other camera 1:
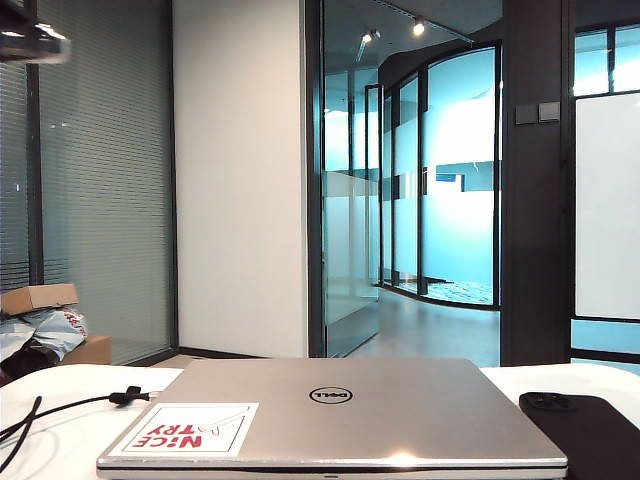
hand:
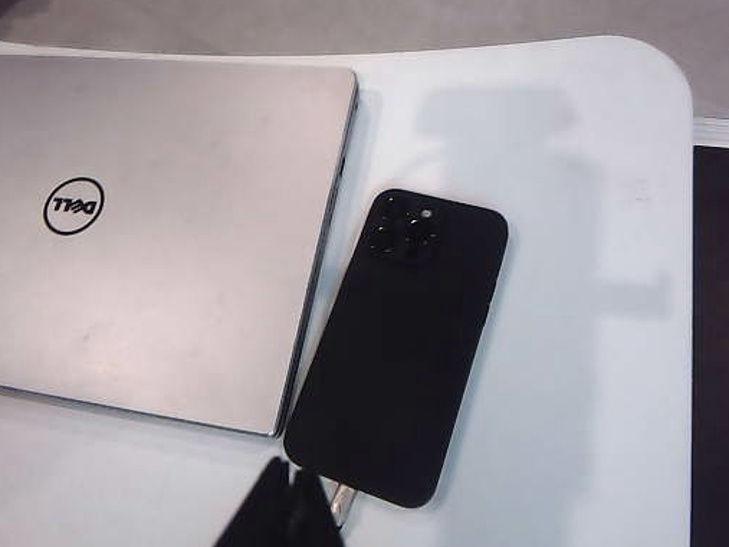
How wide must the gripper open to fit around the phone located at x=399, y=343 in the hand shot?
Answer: 8 cm, roughly.
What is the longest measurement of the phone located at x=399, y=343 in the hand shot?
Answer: I'd guess 16 cm.
